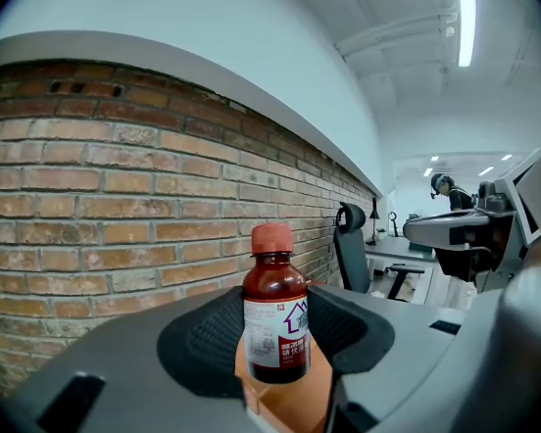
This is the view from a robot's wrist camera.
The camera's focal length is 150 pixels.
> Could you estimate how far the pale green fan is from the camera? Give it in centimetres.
not in view
> What distance separates the point at x=252, y=183 from the point at x=338, y=123? Give it in centimetres.
61.6
> Point to a bottle, then give the depth in centimetres.
x=275, y=308, 7.9 cm
